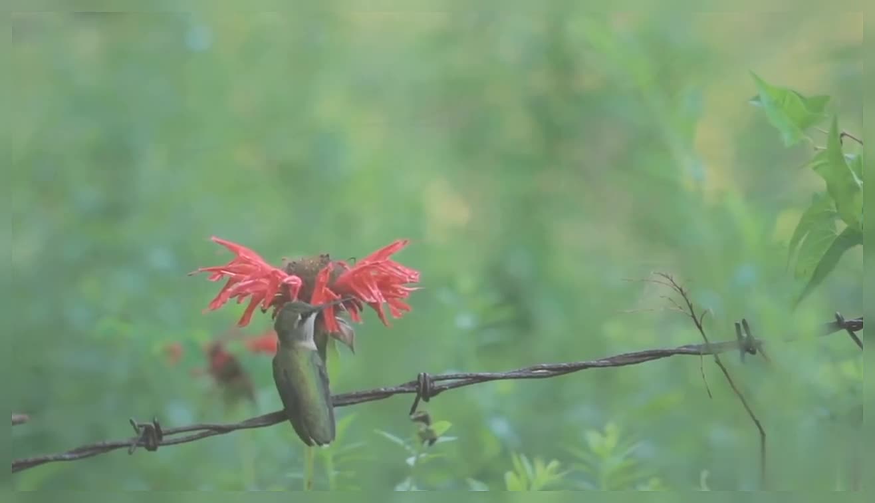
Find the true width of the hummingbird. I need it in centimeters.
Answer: 2.8 cm.
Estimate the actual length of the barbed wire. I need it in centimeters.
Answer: 46.6 cm.
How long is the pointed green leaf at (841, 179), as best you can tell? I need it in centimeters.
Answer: 5.8 cm.
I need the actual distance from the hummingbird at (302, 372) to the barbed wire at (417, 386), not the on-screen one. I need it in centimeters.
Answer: 6.2 cm.
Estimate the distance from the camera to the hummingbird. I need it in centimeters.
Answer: 72.4 cm.
